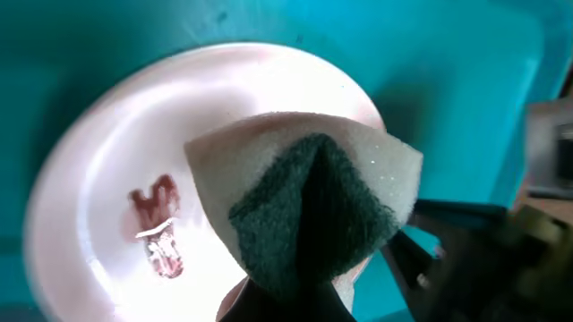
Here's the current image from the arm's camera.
Does the folded sponge near (312, 193) appear deeper in the image than the point at (483, 59)? (Y/N)
Answer: N.
Could you check which is nearer to the camera, the point at (420, 295) or the point at (468, 88)?
Answer: The point at (420, 295).
Please estimate how far the point at (468, 88) lies from the folded sponge near (312, 193).
Answer: Roughly 20.4cm.
So how far away from us is the white plate near (98, 153) in this picture?
Answer: Roughly 12.9cm.
Determine the distance from the point at (175, 184) to the white plate near (98, 153).
Answer: Roughly 3.6cm.
So how far away from us is the point at (122, 131) in this picture?
Answer: Roughly 13.0cm.
distance from camera to the point at (22, 182)?
Answer: Roughly 12.1cm.
Please give distance of the point at (141, 105) from the point at (122, 131).
Answer: Roughly 1.5cm.
